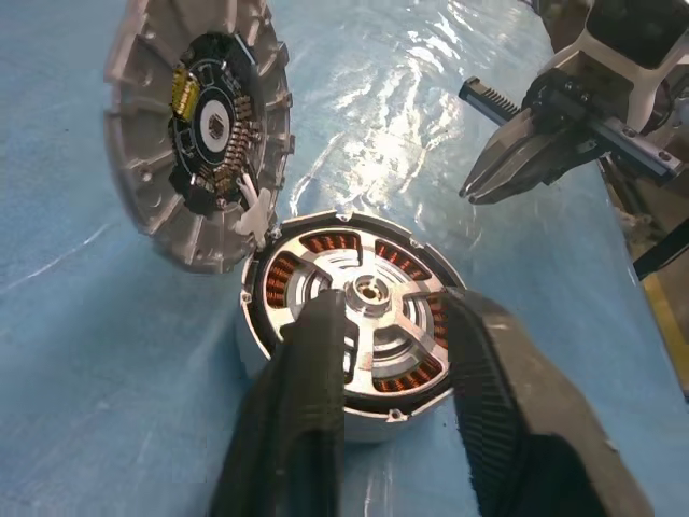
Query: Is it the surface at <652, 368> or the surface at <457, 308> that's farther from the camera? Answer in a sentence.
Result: Comparing the surface at <457, 308> and the surface at <652, 368>, the more distant object is the surface at <652, 368>.
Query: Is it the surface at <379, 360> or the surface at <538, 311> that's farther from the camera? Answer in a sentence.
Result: Comparing the surface at <538, 311> and the surface at <379, 360>, the more distant object is the surface at <538, 311>.
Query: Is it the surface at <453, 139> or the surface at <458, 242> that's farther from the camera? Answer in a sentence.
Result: Comparing the surface at <458, 242> and the surface at <453, 139>, the more distant object is the surface at <453, 139>.
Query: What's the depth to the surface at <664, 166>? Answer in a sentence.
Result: In camera coordinates, the surface at <664, 166> has a depth of 20 cm.
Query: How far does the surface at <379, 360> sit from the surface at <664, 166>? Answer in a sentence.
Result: The surface at <664, 166> and the surface at <379, 360> sit about 17 cm from each other.
